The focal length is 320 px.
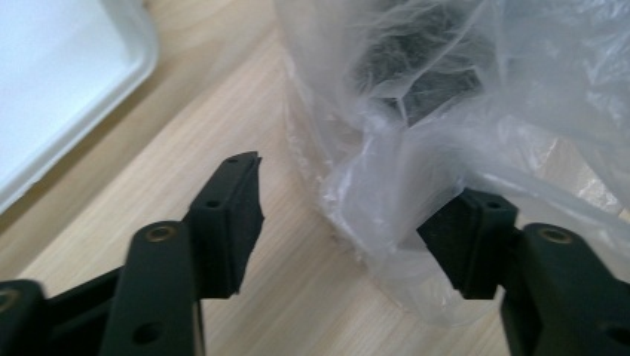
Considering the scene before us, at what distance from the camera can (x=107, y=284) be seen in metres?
0.07

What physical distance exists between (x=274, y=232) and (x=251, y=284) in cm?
2.4

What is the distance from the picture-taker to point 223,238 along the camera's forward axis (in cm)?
7.4

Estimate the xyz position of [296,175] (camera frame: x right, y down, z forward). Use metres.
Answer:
(-0.008, -0.001, 0.149)

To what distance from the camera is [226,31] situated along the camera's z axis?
16.6cm

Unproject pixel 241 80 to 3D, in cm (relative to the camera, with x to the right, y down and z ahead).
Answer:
(-3.6, -4.8, 16.0)

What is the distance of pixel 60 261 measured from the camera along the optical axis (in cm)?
13.3

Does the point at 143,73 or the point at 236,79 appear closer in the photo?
the point at 143,73

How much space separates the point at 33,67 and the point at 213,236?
0.15 metres

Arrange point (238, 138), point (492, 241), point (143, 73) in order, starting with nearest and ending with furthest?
point (492, 241) → point (143, 73) → point (238, 138)

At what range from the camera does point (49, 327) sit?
0.06 metres

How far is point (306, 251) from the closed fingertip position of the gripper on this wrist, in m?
0.04

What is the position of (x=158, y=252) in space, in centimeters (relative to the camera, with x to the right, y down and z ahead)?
(-3.1, 1.5, 6.4)

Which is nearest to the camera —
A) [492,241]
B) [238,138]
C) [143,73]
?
[492,241]

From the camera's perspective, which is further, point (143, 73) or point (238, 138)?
point (238, 138)

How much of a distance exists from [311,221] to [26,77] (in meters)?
0.15

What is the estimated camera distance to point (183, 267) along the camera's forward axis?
61mm

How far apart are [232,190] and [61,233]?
0.10 m

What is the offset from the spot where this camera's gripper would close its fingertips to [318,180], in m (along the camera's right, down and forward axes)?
(-0.008, -0.005, 0.031)

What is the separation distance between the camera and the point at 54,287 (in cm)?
13.1

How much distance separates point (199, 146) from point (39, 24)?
10.1 centimetres

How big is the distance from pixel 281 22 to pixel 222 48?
0.03 metres

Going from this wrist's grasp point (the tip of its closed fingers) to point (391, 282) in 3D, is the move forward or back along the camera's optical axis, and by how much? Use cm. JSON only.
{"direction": "forward", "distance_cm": 2.5}

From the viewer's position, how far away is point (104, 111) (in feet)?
0.42

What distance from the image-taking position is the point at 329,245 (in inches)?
5.69

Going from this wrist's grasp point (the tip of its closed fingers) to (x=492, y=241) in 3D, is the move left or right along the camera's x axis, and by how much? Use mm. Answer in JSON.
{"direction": "right", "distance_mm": 33}
